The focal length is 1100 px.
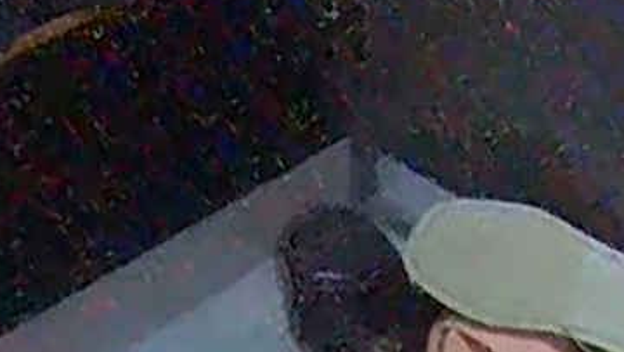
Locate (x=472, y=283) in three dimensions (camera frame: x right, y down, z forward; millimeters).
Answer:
(117, 78, 797)

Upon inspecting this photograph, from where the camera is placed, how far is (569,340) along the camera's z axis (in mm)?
790

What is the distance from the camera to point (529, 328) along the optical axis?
794 millimetres

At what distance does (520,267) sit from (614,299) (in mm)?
70

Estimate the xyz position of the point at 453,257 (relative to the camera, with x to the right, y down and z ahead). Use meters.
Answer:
(0.102, 0.059, 0.796)

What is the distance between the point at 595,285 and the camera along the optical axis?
78.5 cm

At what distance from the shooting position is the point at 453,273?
2.611ft

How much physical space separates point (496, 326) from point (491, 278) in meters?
0.036

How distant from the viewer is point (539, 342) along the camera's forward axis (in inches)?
31.30

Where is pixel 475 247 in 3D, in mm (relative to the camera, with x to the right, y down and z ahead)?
(118, 51, 791)

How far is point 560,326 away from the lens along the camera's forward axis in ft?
2.598

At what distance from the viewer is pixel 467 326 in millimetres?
803

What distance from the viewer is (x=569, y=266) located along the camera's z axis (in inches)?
30.90

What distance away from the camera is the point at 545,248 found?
2.576 ft
